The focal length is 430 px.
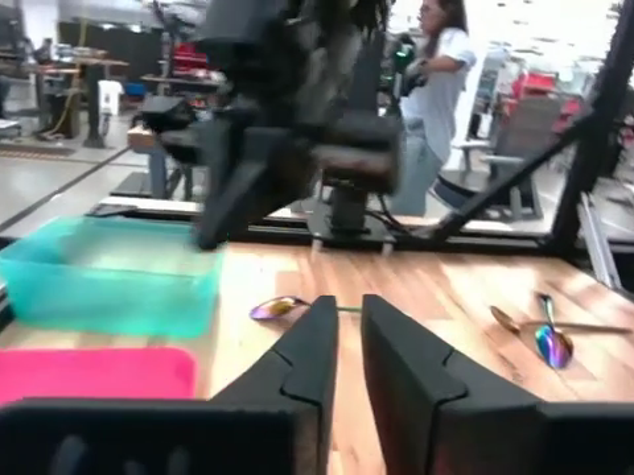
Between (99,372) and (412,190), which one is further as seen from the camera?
(412,190)

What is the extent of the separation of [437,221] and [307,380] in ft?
2.286

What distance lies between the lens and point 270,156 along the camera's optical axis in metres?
0.254

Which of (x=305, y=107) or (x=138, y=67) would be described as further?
(x=138, y=67)

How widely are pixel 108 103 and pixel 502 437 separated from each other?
5.229 meters

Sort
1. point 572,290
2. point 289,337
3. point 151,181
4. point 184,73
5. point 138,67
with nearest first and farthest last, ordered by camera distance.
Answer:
point 289,337, point 572,290, point 151,181, point 184,73, point 138,67

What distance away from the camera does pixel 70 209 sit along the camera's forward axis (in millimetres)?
2936

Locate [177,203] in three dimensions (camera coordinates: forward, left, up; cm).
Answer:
(72.9, 23.8, 5.7)

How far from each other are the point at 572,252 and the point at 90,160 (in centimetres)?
450.2

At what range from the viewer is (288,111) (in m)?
0.261

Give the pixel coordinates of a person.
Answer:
[439, 67]

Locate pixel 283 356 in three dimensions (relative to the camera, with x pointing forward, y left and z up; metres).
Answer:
(0.070, 0.006, -0.020)

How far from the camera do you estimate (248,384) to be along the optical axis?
0.202 ft

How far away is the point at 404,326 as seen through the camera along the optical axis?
0.084 metres

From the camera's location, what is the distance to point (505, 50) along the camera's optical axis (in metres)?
4.068

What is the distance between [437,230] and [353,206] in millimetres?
140

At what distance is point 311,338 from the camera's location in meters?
0.078

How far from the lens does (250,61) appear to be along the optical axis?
0.242 metres
